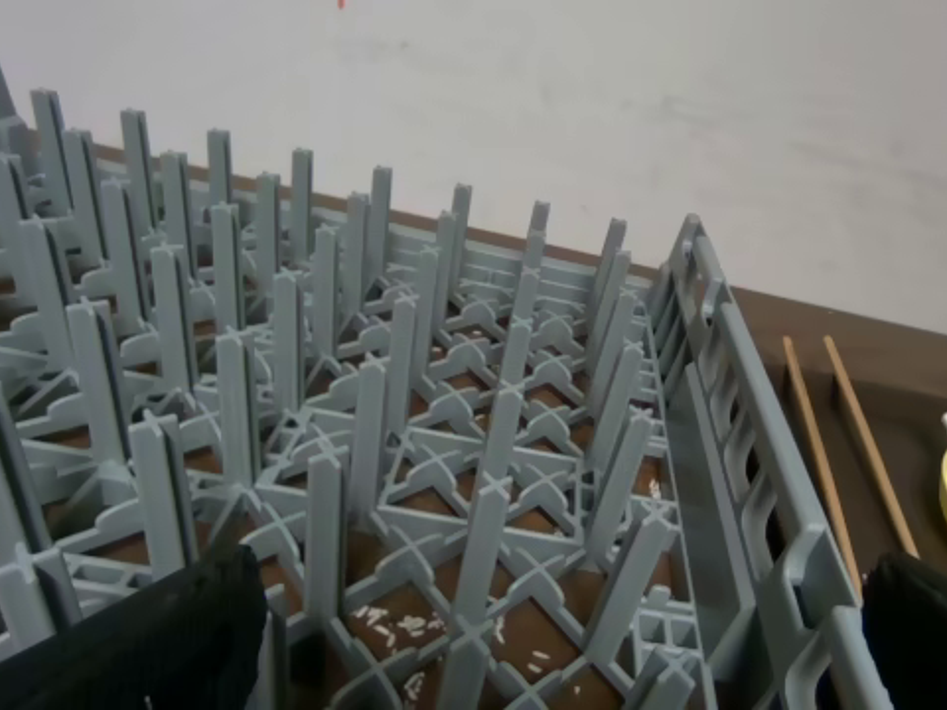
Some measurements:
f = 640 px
In this image, the thin wooden chopstick @ (835, 361) sits on the gripper's right.
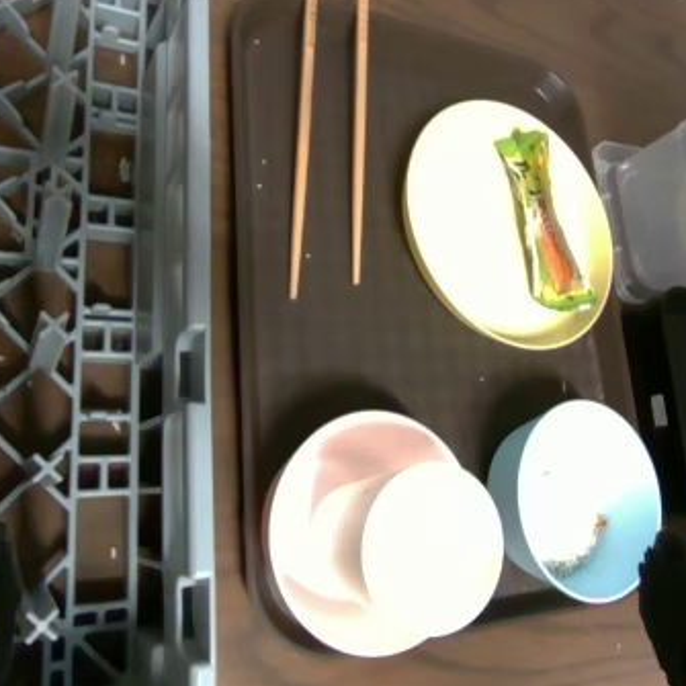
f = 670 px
In this image, the light blue bowl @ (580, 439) sits on the gripper's right.
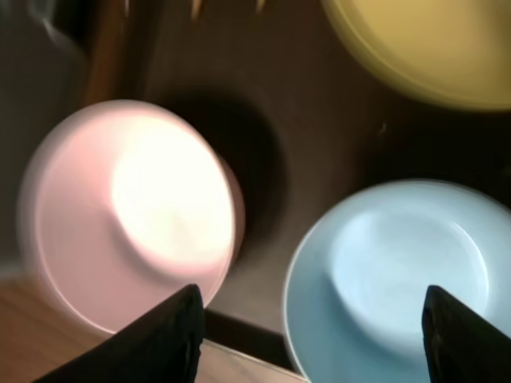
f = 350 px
In this image, the light blue bowl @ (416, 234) sits on the gripper's right.
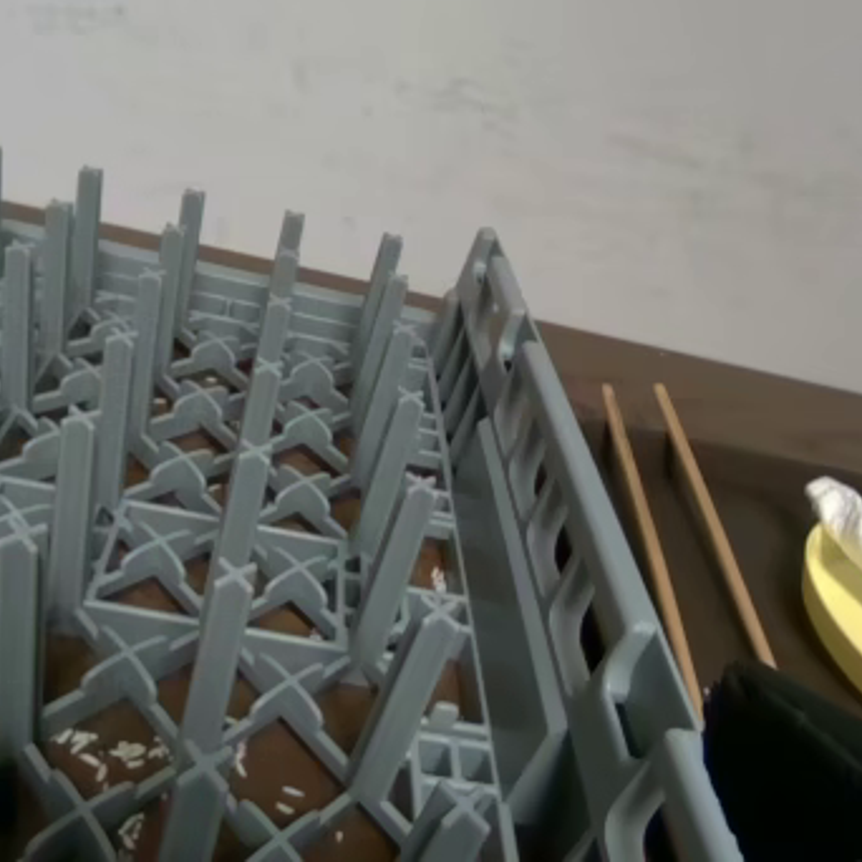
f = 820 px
In this image, the thin wooden chopstick @ (669, 417) sits on the gripper's right.
